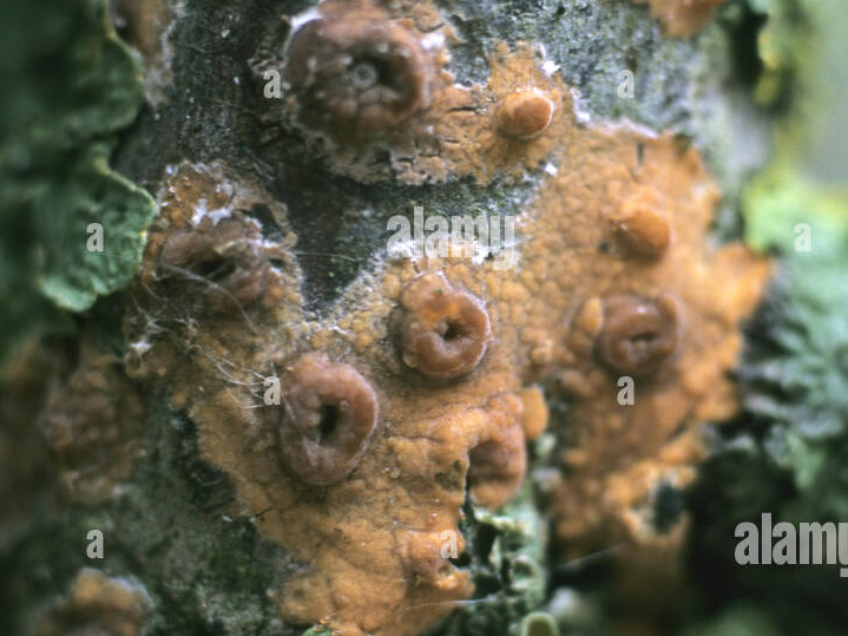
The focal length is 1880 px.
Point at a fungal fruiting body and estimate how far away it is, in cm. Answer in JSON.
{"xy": [458, 361], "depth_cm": 4.7}
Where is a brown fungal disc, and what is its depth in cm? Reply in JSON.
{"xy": [356, 70], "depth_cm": 4.6}
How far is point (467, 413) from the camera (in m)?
0.048
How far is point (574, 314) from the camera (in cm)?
5.0
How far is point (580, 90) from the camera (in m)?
0.049
